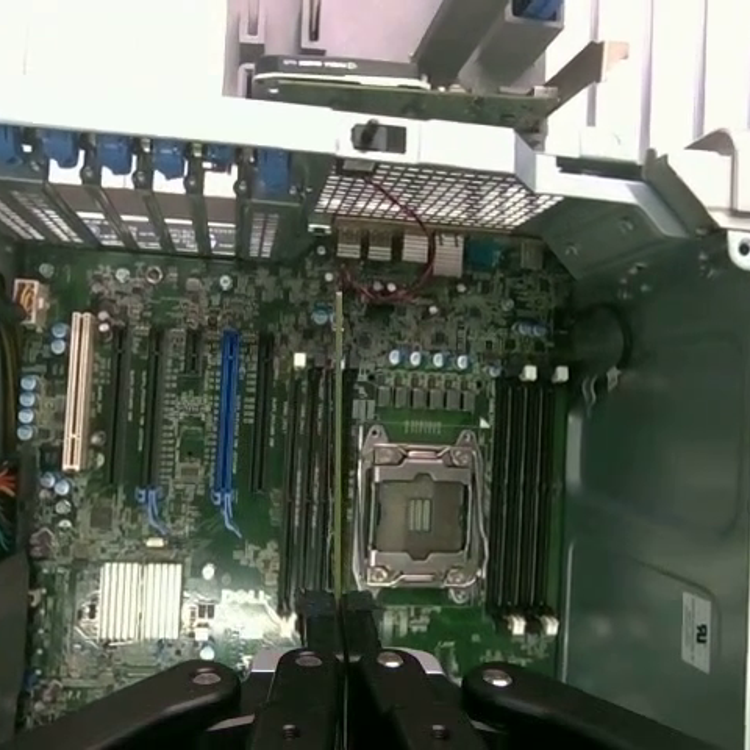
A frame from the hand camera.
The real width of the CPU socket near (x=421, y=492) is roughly 8 cm.
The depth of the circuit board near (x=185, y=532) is 34 cm.
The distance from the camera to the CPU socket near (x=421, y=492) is 36 cm.
